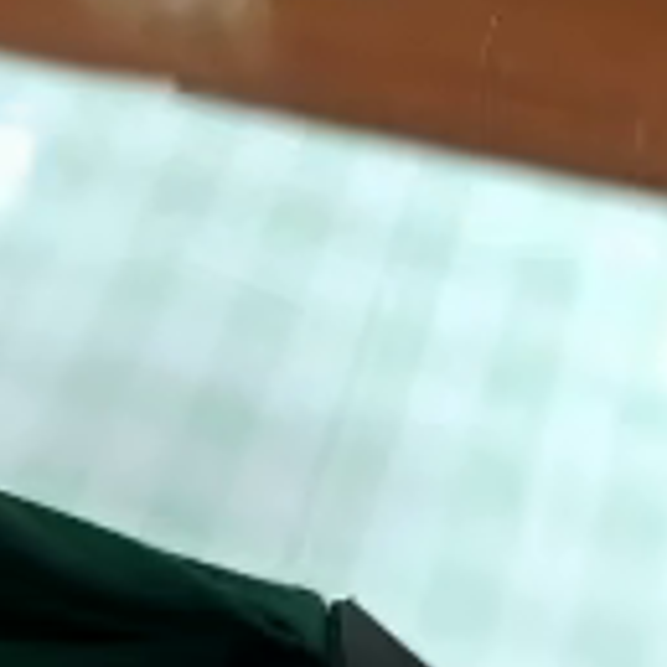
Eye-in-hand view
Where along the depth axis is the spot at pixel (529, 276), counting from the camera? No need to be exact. 29in or so.
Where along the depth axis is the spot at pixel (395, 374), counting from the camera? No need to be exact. 27in or so.
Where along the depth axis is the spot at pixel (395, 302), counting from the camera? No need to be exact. 28in or so.
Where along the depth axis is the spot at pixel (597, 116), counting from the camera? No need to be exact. 31in or so.
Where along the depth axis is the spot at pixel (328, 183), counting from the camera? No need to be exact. 30in or so.
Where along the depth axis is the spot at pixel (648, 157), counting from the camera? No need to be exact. 30in or so.
